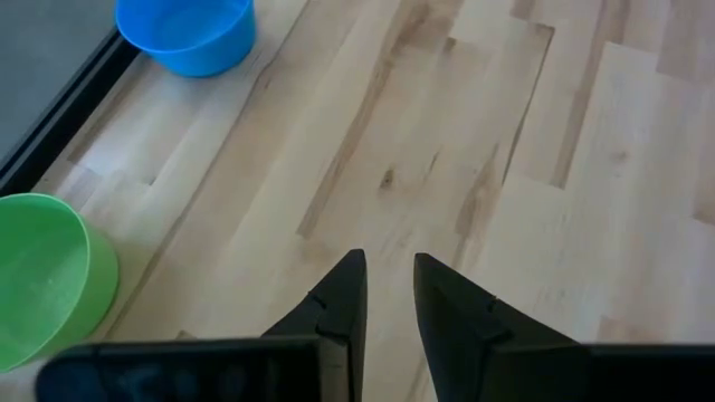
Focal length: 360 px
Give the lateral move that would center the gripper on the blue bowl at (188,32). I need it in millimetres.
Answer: 180 millimeters left
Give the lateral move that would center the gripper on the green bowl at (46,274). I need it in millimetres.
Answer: 253 millimeters left
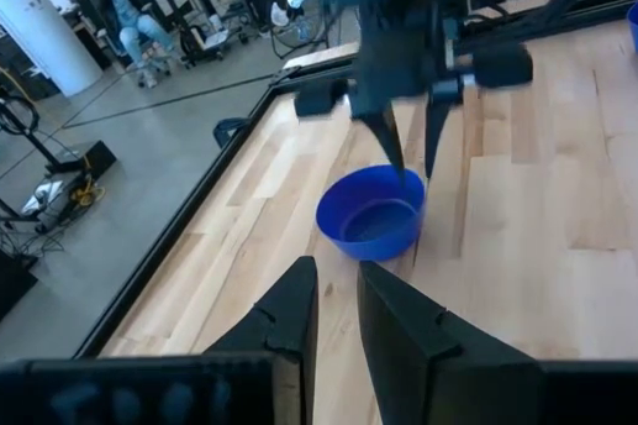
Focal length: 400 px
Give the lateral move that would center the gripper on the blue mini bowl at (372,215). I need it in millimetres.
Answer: 68 millimeters right
